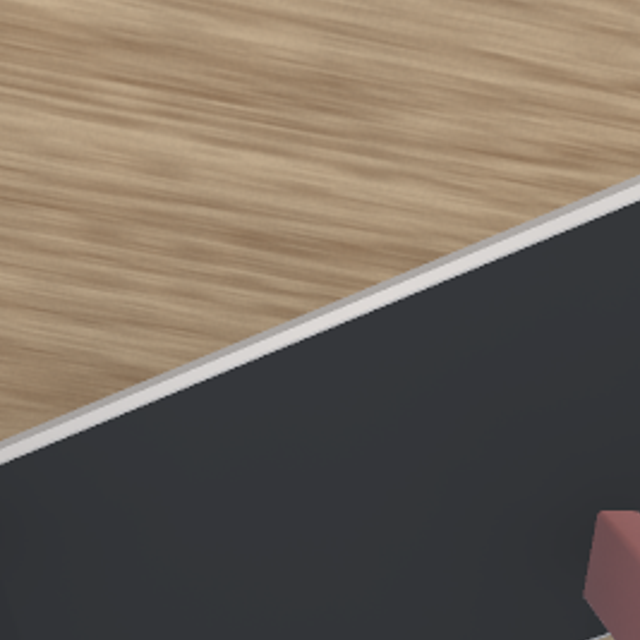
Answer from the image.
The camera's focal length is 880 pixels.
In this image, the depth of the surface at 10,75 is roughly 135 millimeters.
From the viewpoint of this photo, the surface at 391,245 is 148 millimeters away.
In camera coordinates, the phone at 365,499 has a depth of 151 millimeters.
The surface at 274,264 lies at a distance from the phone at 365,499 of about 43 millimeters.
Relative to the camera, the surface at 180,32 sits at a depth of 137 millimeters.
